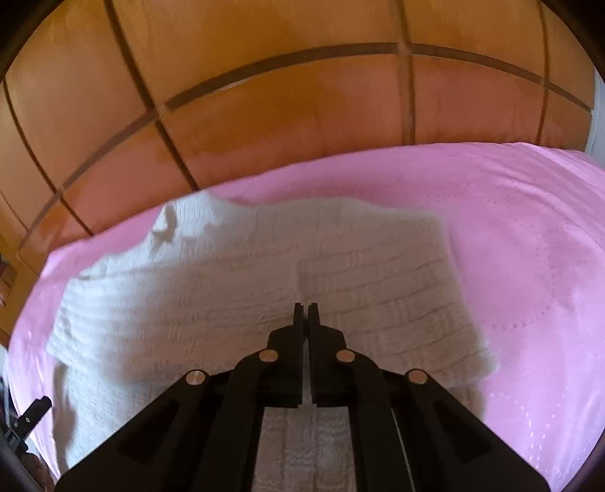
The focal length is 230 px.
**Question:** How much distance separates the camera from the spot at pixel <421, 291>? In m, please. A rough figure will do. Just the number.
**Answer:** 0.12

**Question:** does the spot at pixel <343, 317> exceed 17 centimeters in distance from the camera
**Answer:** no

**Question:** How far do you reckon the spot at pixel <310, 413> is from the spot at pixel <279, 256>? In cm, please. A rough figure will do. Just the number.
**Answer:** 11

